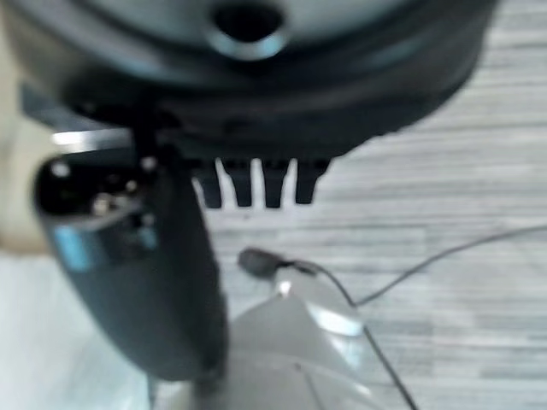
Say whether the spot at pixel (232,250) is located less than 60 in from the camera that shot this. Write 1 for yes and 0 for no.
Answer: 1
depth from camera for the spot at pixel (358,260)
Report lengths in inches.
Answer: 23.8 in
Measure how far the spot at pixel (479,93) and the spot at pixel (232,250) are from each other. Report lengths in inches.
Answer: 27.3 in
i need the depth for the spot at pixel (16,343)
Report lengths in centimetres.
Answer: 38.6 cm
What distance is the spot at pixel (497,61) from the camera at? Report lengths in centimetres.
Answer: 59.0 cm
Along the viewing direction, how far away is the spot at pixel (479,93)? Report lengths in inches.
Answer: 23.4 in
